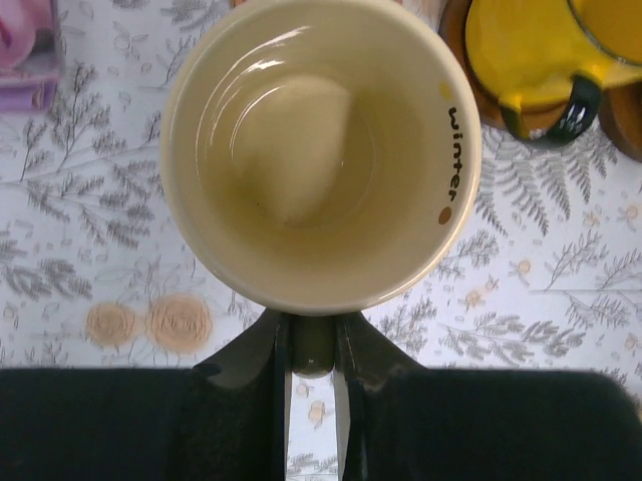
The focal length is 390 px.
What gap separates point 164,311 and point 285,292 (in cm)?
16.0

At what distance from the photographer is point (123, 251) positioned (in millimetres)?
230

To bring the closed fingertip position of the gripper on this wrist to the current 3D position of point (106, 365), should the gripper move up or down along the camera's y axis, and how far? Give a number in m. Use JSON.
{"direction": "down", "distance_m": 0.055}

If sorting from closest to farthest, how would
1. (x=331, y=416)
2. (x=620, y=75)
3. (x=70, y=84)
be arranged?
(x=620, y=75) → (x=70, y=84) → (x=331, y=416)

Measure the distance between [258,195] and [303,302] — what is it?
0.171 feet

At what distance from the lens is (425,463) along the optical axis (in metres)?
0.03

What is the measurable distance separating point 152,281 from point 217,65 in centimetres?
16.8

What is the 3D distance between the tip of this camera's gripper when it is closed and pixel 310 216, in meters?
0.03

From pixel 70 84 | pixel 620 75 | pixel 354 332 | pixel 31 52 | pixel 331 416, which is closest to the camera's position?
pixel 354 332

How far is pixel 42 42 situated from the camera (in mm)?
191

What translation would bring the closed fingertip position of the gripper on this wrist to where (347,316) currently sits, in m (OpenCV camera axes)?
(0.011, 0.001, -0.039)

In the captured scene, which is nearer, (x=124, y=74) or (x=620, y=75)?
(x=620, y=75)

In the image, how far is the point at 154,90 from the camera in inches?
8.73

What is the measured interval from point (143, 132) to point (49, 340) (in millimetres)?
136

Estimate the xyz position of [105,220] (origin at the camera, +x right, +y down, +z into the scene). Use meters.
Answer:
(-0.127, -0.015, 0.227)

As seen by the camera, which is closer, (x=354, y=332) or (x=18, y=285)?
(x=354, y=332)

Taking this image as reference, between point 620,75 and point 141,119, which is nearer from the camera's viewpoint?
point 620,75

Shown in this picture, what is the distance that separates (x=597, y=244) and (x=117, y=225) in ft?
1.04

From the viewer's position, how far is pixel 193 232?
9.9cm

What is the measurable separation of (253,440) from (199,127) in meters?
0.08

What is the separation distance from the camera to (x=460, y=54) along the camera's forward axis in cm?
23.1

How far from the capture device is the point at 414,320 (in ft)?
0.85

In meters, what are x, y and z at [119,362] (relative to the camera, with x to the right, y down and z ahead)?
(-0.125, 0.072, 0.238)

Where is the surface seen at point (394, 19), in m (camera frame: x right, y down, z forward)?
(0.018, -0.056, 0.096)

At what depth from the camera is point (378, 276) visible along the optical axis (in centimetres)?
10.9

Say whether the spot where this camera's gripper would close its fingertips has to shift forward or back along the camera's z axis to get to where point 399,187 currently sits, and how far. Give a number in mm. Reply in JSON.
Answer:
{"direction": "back", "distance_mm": 21}

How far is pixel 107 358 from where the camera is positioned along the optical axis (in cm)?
23.6
